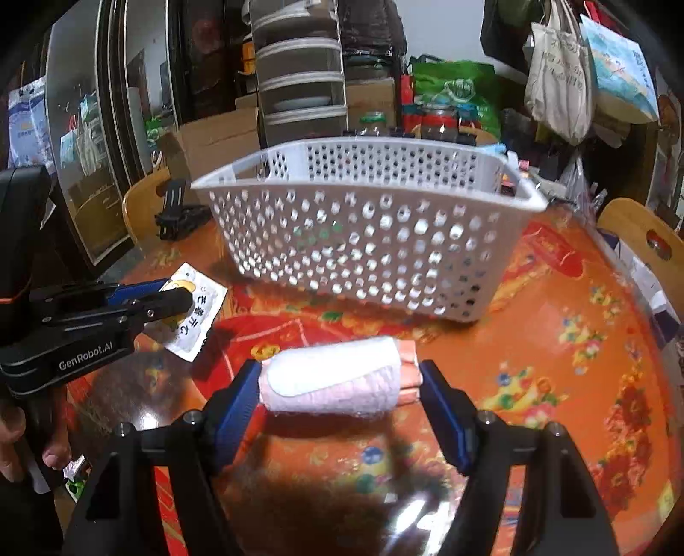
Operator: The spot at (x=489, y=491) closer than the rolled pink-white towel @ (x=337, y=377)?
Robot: yes
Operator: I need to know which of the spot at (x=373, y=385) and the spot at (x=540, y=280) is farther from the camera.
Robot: The spot at (x=540, y=280) sits farther back.
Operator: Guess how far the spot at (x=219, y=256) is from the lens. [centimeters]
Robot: Somewhere near 34.9 centimeters.
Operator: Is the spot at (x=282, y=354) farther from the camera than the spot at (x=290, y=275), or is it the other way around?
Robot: The spot at (x=290, y=275) is the farther one.
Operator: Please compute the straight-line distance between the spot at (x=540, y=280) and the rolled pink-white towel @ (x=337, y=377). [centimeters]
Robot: approx 29.4 centimeters
